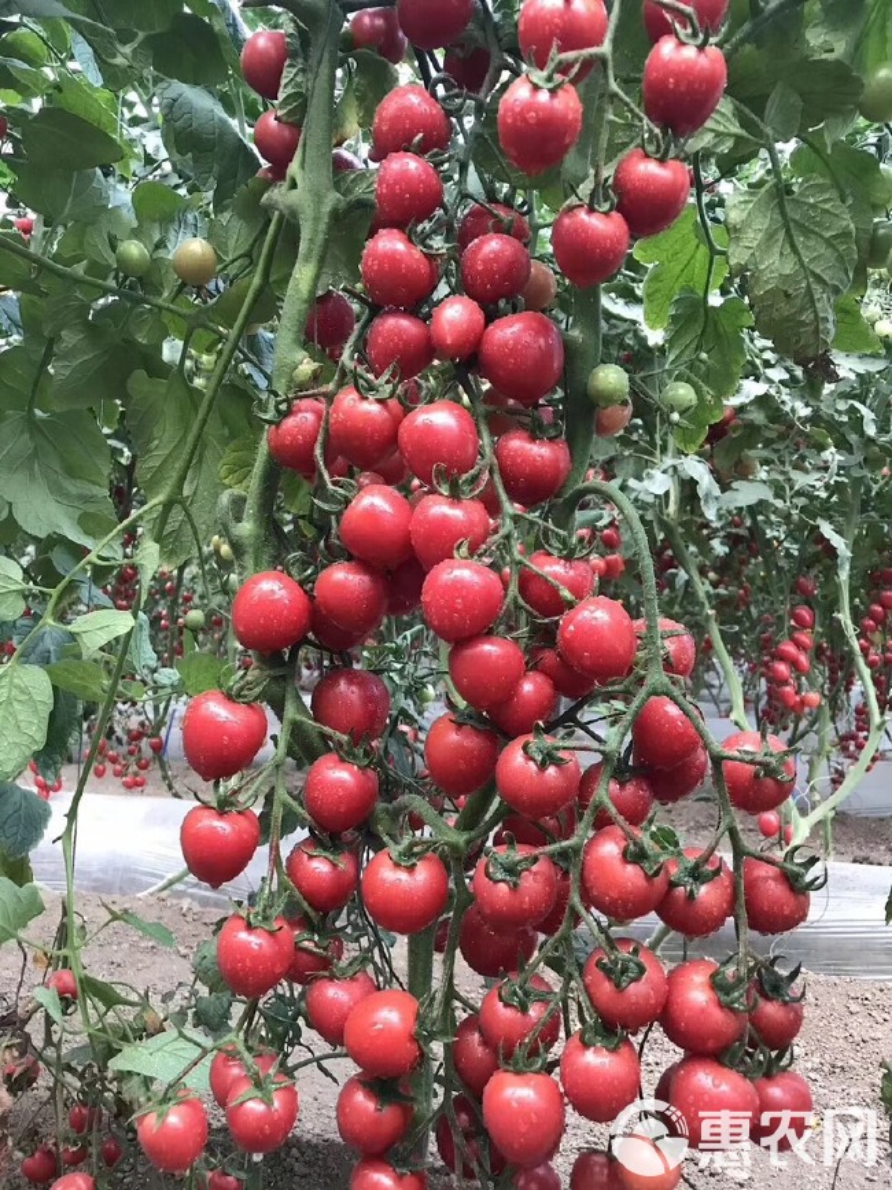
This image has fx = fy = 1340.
Compute the depth of the dark red tomato at <682, 84> in camera coordinates.
About 46.1cm

From the camera, how far is the red tomato at <523, 1116>?
About 47.5cm

Could you estimate how far the green leaf at <793, 261> is from the camera?
About 58.7cm

In this picture, how far from the camera is the ripening tomato at <221, 735>?
About 52.7cm

Please report the distance between the lens and the point at <325, 894>.
About 53.2cm

